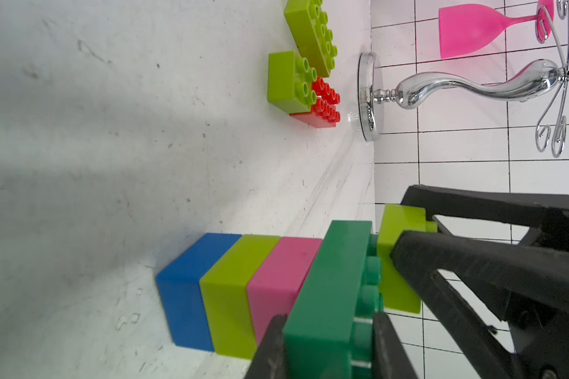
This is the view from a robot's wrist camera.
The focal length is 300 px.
The end effector points straight at the green toy block near <228, 276> after shifting four centimetres left and zero centimetres up.
Measured along the approach axis, the fingertips are short of the green toy block near <228, 276> by two centimetres.
